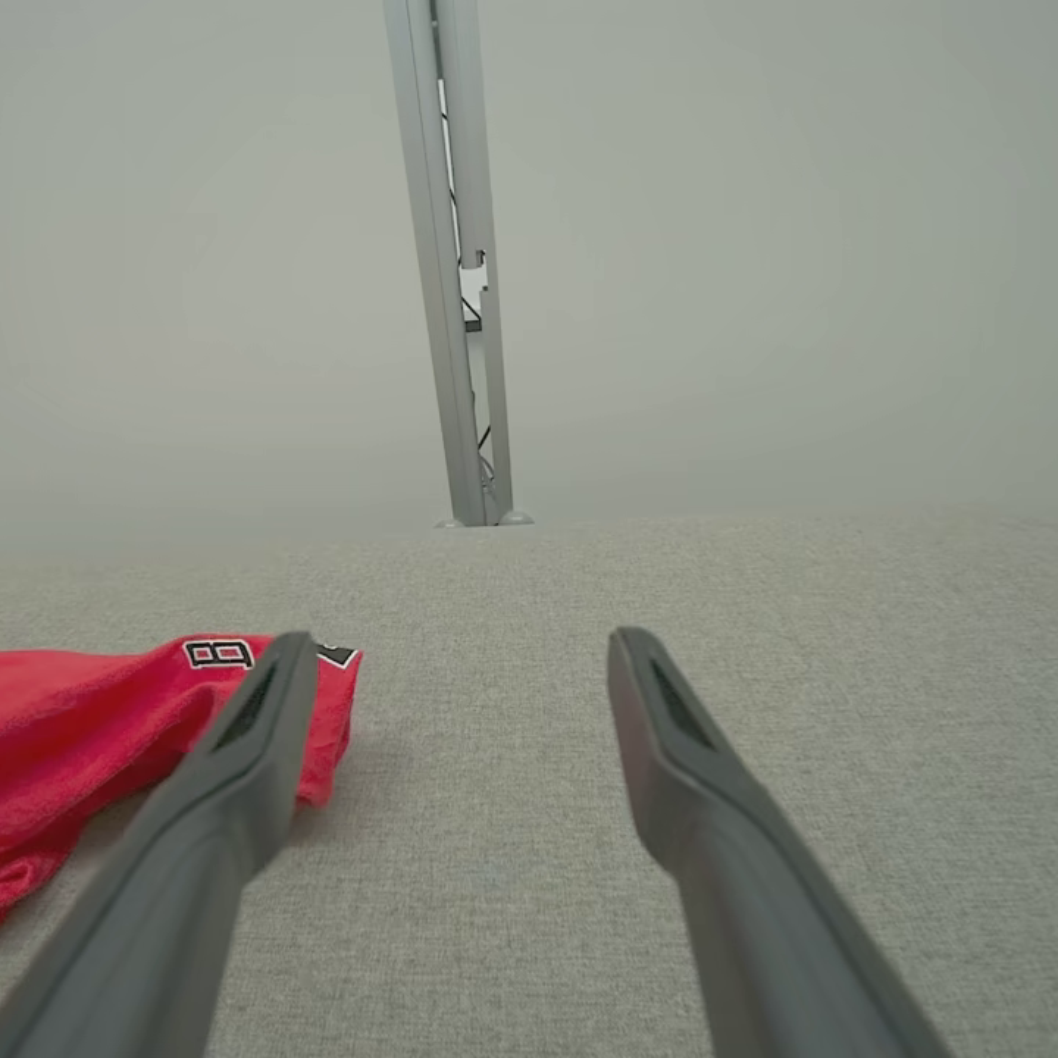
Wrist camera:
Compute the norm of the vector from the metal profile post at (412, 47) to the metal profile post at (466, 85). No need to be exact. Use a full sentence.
In the real scene, the metal profile post at (412, 47) and the metal profile post at (466, 85) are separated by 5 centimeters, point to point.
